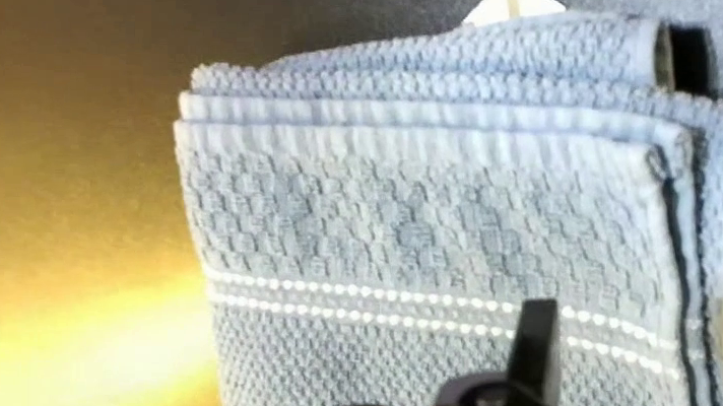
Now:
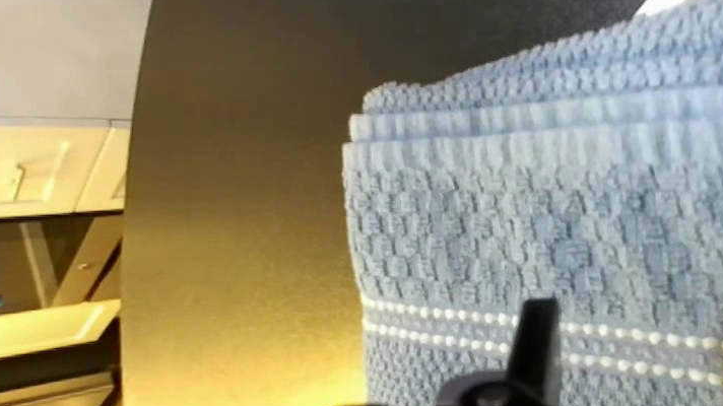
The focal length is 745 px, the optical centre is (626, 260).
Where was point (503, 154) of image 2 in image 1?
[346, 145]
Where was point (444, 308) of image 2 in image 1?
[294, 280]
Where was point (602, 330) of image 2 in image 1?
[446, 299]
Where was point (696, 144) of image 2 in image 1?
[523, 154]
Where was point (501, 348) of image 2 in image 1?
[351, 315]
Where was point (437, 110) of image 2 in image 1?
[275, 97]
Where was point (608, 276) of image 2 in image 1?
[450, 254]
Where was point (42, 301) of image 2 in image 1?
out of view
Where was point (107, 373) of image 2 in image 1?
out of view
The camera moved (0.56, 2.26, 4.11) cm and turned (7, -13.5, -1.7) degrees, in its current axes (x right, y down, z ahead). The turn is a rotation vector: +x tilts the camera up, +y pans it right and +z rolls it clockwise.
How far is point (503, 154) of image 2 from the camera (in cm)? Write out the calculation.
Same point in image 1: (346, 145)
Lens distortion: small
With the camera's turn undone = (346, 145) rotated by (-7, 13.5, 1.7) degrees = (537, 236)
Parallax in y = 236 - 154 = 82 px
Pixels from centre = 236 - 260 = -24 px
Depth = (focal length * move down - pixels from centre * move ahead) / parallax = (745 * 2.26 - (-24) * 4.11) / 82 = (1683.7 - (-98.64)) / 82 = 1782.34 / 82 = 21.7 cm
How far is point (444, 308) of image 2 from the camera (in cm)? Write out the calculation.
Same point in image 1: (294, 280)
Lens distortion: small
With the camera's turn undone = (294, 280) rotated by (-7, 13.5, 1.7) degrees = (484, 361)
Parallax in y = 361 - 308 = 53 px
Pixels from centre = 361 - 260 = 101 px
Depth = (focal length * move down - pixels from centre * move ahead) / parallax = (745 * 2.26 - 101 * 4.11) / 53 = (1683.7 - 415.11) / 53 = 1268.59 / 53 = 23.9 cm
